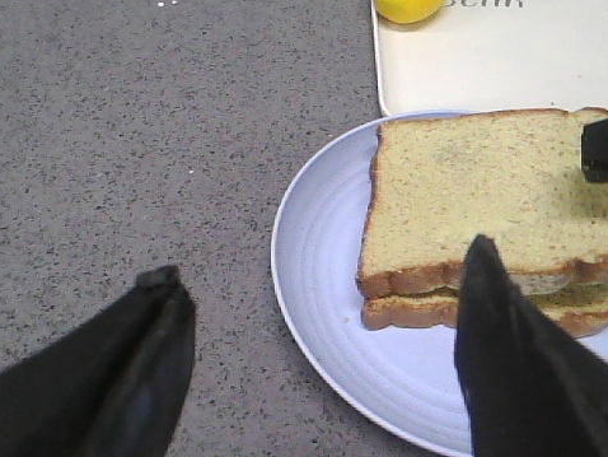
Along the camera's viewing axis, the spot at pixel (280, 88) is forty-seven centimetres out.
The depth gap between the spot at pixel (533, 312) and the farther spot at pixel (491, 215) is twenty-one centimetres.
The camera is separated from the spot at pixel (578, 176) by thirty-two centimetres.
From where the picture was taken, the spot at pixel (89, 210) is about thirty-nine centimetres away.
